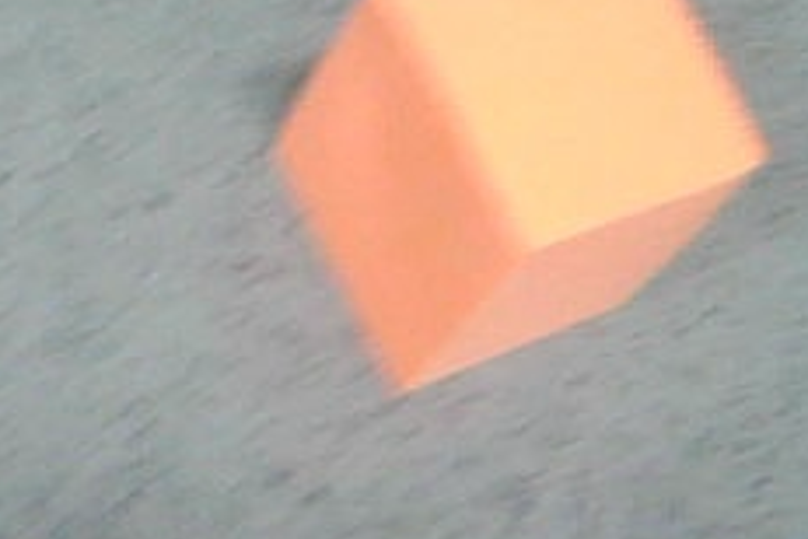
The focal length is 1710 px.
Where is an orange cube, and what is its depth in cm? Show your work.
Pixel: (522, 127)
Endpoints: (317, 233), (703, 35)
Apparent size = √((703 − 317)² + (233 − 35)²) = 434 px
True size ≈ 8.4 cm
Distance = focal length × true size / apparent size = 1710 × 8.4 / 434 = 33.1 cm
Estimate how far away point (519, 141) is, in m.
0.30
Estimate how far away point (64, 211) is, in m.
0.34
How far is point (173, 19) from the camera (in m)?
0.37
